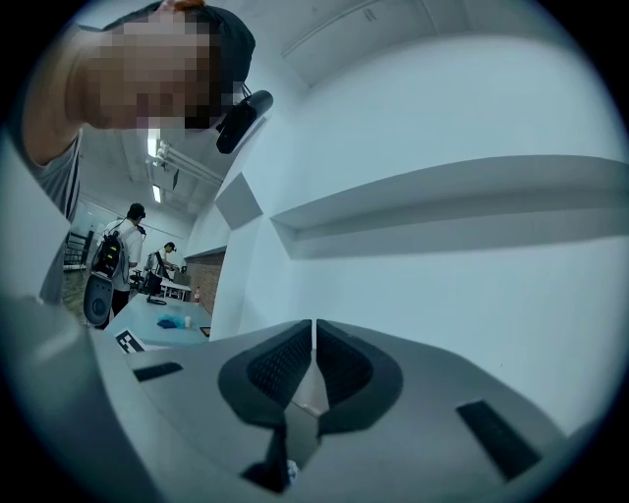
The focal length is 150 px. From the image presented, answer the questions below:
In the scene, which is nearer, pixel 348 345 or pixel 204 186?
pixel 348 345

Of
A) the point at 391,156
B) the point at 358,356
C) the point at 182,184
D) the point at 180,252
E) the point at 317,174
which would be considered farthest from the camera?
the point at 180,252

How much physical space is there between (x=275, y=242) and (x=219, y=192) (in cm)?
47.0

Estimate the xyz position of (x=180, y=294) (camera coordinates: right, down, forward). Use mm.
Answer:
(-2837, 937, 2432)

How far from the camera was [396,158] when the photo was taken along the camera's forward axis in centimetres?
30.0

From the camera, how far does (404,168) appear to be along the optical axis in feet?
0.93

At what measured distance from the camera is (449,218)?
318 mm

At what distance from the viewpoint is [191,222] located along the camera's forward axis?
12.866 feet

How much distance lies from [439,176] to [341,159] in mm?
283

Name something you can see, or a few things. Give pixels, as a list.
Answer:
- backpack (120, 250)
- long shelf (451, 195)

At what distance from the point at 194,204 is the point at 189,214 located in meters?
0.82

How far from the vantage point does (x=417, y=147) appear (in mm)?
267

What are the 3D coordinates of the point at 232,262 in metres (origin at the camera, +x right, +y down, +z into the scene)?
(-0.389, 0.061, 0.649)

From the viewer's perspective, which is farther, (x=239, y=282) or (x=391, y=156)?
(x=239, y=282)

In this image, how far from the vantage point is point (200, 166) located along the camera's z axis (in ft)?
6.46

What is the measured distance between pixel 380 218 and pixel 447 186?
217mm

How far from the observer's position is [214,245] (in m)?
1.25

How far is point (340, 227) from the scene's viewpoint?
54.9cm
